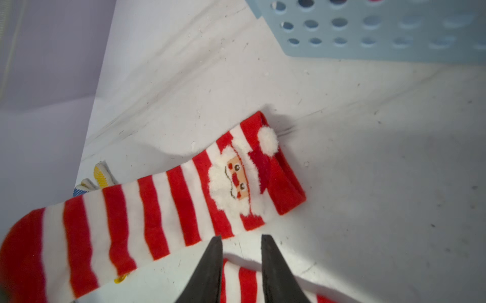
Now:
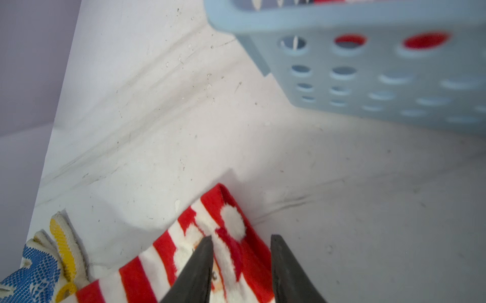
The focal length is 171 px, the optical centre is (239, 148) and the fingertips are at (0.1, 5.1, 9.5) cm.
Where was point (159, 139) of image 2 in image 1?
[180, 96]
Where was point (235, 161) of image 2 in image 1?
[239, 106]
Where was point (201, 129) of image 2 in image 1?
[214, 84]
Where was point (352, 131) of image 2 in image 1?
[331, 71]
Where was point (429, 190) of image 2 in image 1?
[385, 111]
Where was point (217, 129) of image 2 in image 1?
[227, 82]
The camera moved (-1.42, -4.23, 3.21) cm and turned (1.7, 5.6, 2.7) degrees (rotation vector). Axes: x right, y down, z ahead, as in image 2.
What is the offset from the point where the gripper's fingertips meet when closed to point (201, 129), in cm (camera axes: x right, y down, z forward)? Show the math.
Same point in image 1: (214, 84)
Lens distortion: small, but non-square pixels can throw off triangulation
Depth ≈ 15.3 cm
Right of the camera = (x − centre x) × depth / focal length = (201 − 239) × 15.3 / 171 = -3.4 cm
Down from the camera = (y − centre y) × depth / focal length = (129 − 148) × 15.3 / 171 = -1.7 cm
From the fingertips = (right, down, depth) − fingertips = (-3.4, -1.7, 15.3) − (0.1, 5.1, 9.5) = (-3.5, -6.8, 5.8) cm
Between the fingers? no
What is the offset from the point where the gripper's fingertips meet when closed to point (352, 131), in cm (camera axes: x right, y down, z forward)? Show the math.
Same point in image 1: (331, 71)
Lens distortion: small, but non-square pixels can throw off triangulation
Depth ≈ 10.2 cm
Right of the camera = (x − centre x) × depth / focal length = (352 − 239) × 10.2 / 171 = 6.7 cm
Down from the camera = (y − centre y) × depth / focal length = (131 − 148) × 10.2 / 171 = -1.0 cm
From the fingertips = (right, down, depth) − fingertips = (6.7, -1.0, 10.2) − (0.1, 5.1, 9.5) = (6.6, -6.1, 0.7) cm
Between the fingers? no
